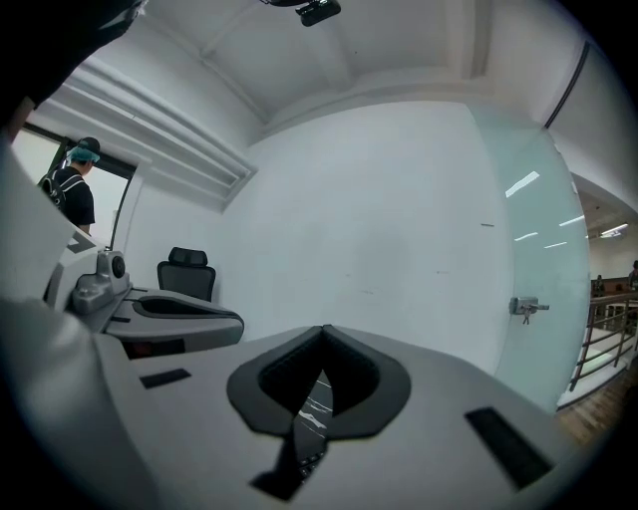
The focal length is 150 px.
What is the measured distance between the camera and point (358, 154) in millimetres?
940

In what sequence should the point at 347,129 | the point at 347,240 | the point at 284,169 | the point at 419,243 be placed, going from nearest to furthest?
1. the point at 419,243
2. the point at 347,240
3. the point at 347,129
4. the point at 284,169

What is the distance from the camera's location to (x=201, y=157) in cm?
108.5

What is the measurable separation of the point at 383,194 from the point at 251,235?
110.1 cm

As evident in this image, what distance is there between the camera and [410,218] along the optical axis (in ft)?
2.49

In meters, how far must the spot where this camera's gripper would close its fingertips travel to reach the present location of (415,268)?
0.79

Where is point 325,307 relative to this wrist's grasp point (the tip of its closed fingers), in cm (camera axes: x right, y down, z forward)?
(2.5, 28.0, 78.8)

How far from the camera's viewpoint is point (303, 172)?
1.12 m

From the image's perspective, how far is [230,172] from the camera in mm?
1370

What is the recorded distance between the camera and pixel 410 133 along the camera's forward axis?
2.616ft

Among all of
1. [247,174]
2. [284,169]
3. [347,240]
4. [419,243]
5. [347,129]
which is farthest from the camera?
[247,174]

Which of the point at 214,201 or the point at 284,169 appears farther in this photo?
the point at 214,201

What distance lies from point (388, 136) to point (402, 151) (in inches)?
6.98

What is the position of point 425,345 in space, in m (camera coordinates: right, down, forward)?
(0.537, 0.482, 0.624)

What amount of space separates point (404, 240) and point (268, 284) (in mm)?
976

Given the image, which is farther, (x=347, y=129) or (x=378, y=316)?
(x=347, y=129)

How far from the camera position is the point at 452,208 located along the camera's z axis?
2.168 feet

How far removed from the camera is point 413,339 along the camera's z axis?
0.66 meters

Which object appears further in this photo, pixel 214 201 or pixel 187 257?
pixel 214 201

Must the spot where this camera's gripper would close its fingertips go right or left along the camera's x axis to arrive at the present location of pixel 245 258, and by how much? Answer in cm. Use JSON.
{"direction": "left", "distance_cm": 68.0}

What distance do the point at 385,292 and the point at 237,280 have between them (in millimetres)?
1234

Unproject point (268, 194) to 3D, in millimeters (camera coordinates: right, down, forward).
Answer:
(-482, -525, 1248)

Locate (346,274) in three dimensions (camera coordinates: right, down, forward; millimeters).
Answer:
(140, 124, 871)

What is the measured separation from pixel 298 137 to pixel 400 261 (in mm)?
1402

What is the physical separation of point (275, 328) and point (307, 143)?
5.101 ft

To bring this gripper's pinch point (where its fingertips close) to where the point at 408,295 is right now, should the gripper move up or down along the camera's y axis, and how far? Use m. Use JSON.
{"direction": "down", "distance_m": 0.168}

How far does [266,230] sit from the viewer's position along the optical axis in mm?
1189
